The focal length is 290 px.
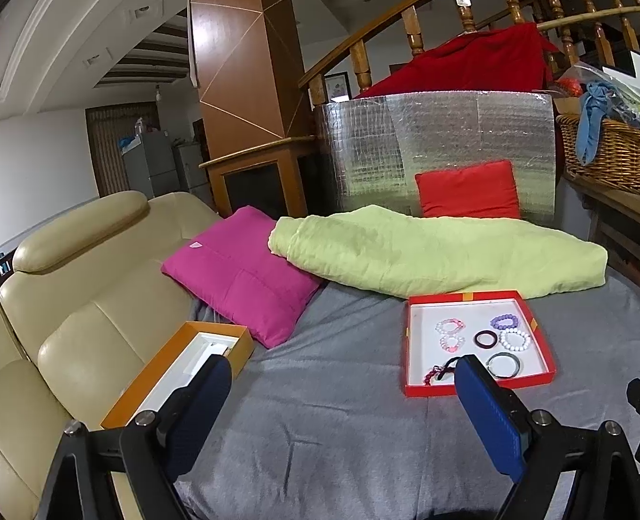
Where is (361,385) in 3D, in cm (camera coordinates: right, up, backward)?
(7.1, -21.9, -47.1)

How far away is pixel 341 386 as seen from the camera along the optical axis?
1.569ft

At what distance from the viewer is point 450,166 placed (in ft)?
3.50

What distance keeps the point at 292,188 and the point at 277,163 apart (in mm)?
119

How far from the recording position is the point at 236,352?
570mm

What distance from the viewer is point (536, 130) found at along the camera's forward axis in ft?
2.71

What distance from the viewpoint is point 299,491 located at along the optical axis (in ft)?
1.03

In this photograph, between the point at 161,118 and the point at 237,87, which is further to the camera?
the point at 161,118

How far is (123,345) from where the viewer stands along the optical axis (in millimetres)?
549

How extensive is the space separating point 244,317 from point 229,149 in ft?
2.57

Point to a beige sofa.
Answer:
(58, 303)

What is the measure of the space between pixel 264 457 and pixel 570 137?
1.22m

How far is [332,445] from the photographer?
37.2 cm

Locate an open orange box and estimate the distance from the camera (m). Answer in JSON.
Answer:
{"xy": [176, 371], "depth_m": 0.553}

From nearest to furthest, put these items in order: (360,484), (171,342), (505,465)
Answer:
(505,465) → (360,484) → (171,342)

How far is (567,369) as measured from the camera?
34.5 centimetres

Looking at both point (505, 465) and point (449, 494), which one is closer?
point (505, 465)

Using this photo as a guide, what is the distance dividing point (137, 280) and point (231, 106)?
2.540 ft

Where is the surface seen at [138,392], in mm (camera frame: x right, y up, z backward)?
(-396, -273, -483)
